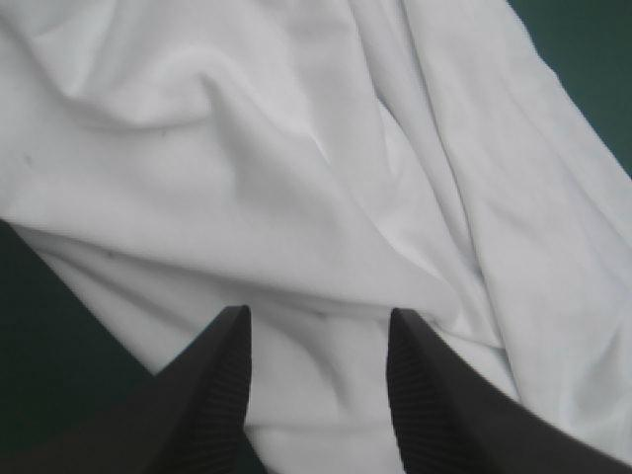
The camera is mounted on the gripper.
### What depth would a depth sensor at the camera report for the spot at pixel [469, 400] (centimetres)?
7.9

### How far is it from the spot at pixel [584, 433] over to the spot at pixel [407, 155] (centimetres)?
16.4

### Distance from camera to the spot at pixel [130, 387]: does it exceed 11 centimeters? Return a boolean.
True

